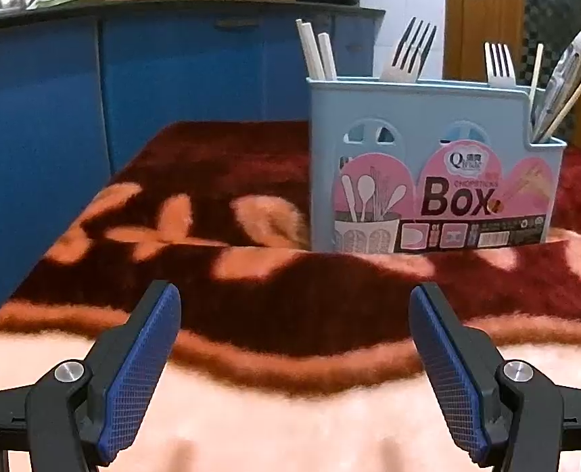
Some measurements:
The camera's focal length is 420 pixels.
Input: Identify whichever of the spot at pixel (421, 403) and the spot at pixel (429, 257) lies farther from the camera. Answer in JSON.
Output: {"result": "spot at pixel (429, 257)"}
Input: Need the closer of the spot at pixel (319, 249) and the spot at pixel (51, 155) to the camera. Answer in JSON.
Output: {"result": "spot at pixel (319, 249)"}
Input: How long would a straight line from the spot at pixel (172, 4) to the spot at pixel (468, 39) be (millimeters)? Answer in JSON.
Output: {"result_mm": 1150}
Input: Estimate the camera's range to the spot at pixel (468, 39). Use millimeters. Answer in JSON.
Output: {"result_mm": 1334}
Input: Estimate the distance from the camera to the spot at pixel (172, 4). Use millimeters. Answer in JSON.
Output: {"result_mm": 678}
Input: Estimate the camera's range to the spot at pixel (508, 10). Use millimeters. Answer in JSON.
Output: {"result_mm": 1204}
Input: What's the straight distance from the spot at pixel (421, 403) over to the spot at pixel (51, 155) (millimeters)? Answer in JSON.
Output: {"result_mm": 641}
